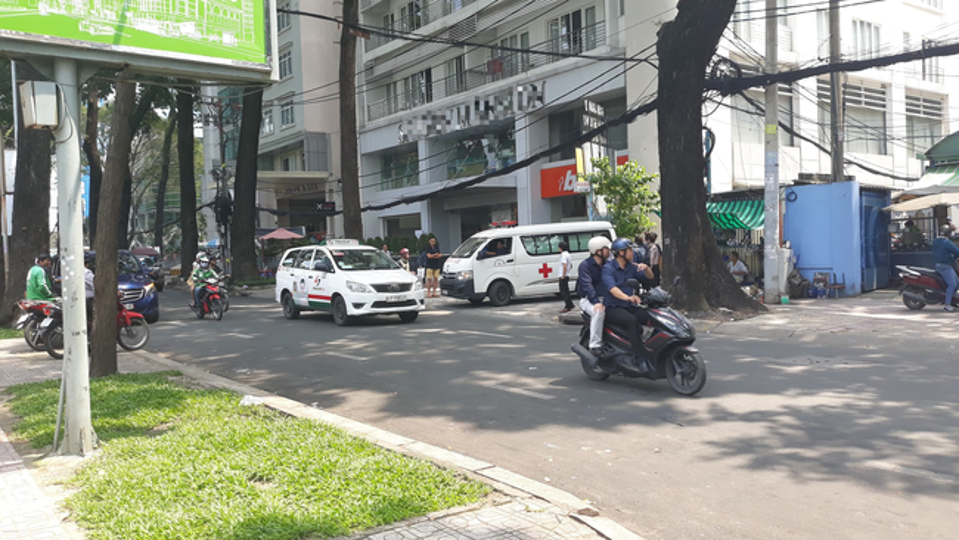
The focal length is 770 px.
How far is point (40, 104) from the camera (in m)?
5.766
